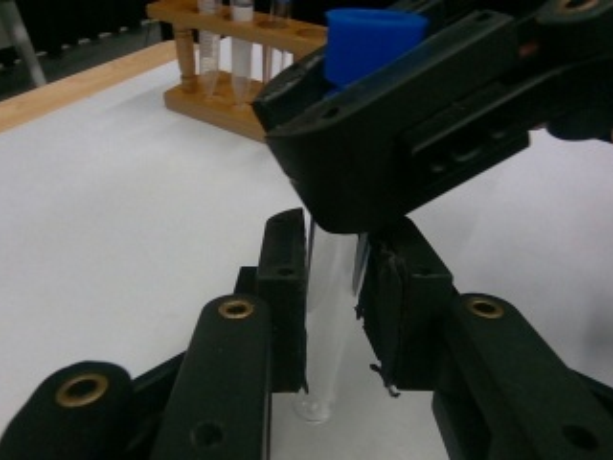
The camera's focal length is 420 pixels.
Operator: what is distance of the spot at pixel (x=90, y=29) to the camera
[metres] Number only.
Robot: 2.045
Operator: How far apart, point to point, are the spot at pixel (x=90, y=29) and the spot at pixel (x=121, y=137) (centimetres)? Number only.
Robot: 215.6
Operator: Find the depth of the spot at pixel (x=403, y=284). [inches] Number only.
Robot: 3.0
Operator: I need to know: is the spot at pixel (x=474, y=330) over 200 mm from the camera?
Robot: No
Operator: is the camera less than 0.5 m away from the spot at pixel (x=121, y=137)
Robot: Yes
